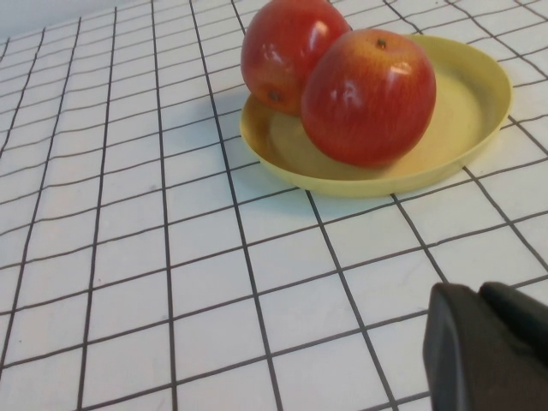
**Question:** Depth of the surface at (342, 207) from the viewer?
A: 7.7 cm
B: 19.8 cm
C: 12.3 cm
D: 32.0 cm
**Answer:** D

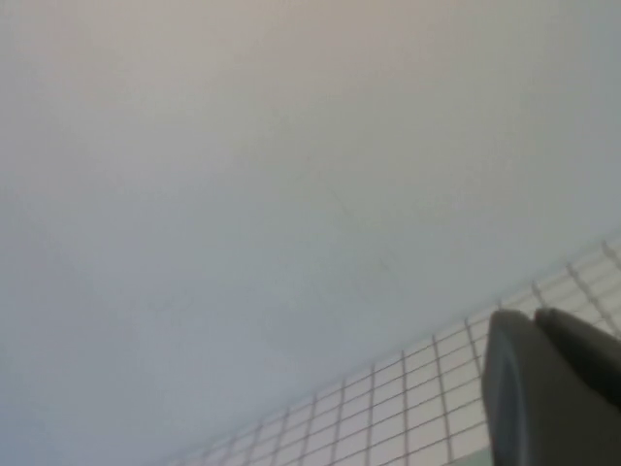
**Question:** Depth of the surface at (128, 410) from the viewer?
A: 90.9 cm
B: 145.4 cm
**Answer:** A

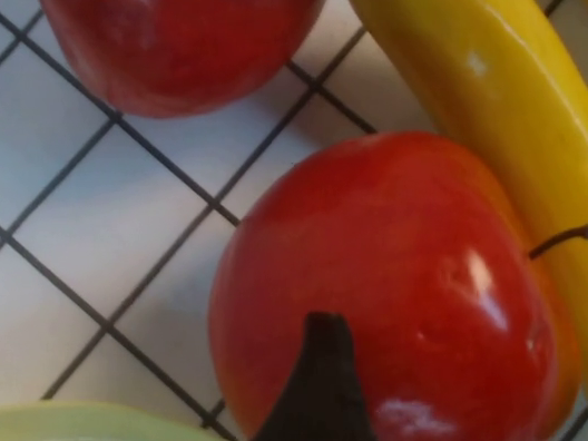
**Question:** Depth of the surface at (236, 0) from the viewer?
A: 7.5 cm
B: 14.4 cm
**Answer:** B

